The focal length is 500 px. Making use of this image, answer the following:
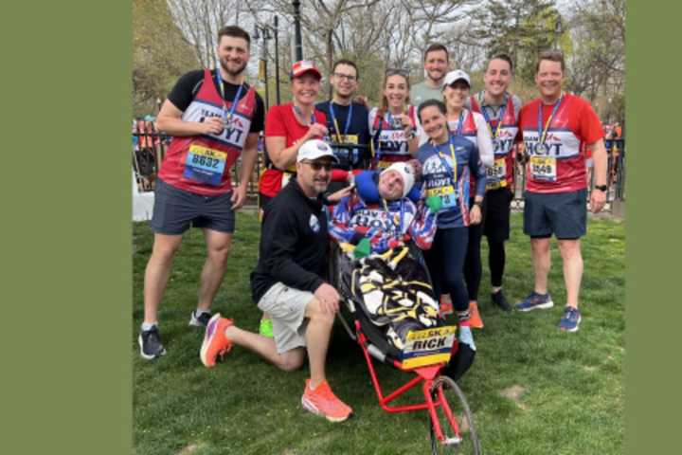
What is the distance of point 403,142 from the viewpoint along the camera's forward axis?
14.1 ft

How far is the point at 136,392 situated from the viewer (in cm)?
358

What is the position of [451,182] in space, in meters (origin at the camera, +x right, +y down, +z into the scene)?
(0.89, -0.36, 4.05)

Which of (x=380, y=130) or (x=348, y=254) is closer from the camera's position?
(x=348, y=254)

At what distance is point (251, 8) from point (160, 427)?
16.7 meters

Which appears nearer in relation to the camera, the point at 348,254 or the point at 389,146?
the point at 348,254

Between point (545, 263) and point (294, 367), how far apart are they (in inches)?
112

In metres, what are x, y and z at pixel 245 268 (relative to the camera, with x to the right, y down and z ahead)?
(-1.29, 0.56, 6.77)

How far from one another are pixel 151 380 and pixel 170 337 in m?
0.75

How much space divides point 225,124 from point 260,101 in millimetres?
416

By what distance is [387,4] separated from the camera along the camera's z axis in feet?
70.9

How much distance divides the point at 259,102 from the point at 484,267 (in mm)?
3878

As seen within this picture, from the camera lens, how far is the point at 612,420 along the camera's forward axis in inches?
125

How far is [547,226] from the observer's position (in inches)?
192

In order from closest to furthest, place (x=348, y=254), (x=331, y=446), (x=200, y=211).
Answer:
(x=331, y=446) < (x=348, y=254) < (x=200, y=211)

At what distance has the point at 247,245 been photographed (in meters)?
7.93

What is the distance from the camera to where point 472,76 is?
109ft

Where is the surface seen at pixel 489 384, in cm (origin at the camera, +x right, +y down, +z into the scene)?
(108, 114, 365)

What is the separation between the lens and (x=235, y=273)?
6.54m

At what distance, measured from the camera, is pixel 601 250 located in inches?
302

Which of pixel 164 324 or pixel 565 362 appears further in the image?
pixel 164 324

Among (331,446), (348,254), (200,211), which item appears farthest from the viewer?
(200,211)

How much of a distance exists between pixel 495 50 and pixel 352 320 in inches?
1346
